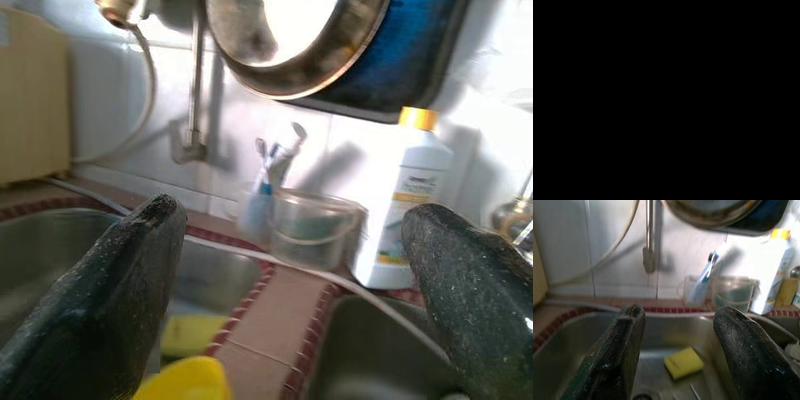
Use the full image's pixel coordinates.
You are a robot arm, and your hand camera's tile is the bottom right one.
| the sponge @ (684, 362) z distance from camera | 46 centimeters |
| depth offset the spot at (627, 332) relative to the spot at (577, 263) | -39 centimeters |
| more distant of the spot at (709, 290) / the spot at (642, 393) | the spot at (709, 290) |
